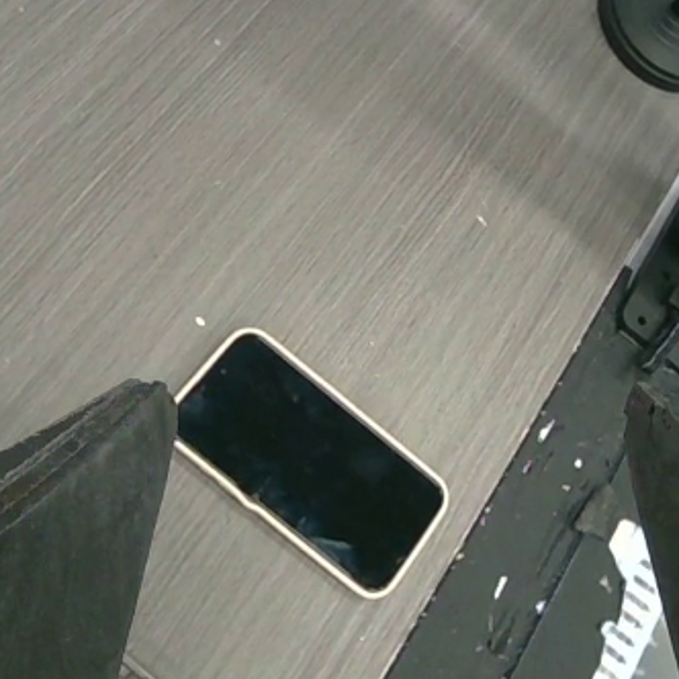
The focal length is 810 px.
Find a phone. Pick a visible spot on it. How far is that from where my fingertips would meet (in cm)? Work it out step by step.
Where the fingertips would meet: pixel (397, 399), depth ≈ 14.9 cm
Phone: pixel (264, 428), depth ≈ 42.0 cm
Ahead = object depth − fingertip depth = 42.0 − 14.9 = 27.1 cm
Right of the fingertips ≈ -7.5 cm
Down from the fingertips ≈ 4.8 cm
Total distance = √(ahead² + right² + down²) = √(27.1² + (-7.5)² + 4.8²) = 28.5 cm
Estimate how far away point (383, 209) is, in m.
0.49
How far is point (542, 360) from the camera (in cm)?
49.6
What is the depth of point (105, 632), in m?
0.12
